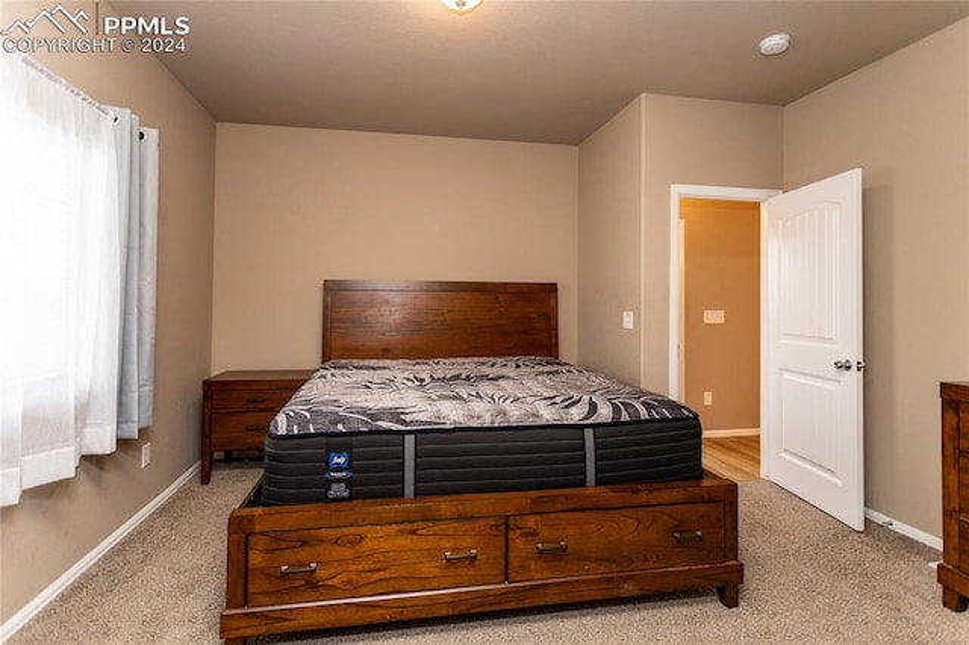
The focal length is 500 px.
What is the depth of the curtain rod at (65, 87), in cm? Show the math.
Opposite edges: (15, 54), (117, 118)
Actual span ≈ 45.6 cm
Apparent span = √((117 − 15)² + (118 − 54)²) = 120 px
Depth = focal length × actual span / apparent span = 500 × 45.6 / 120 = 190.0 cm
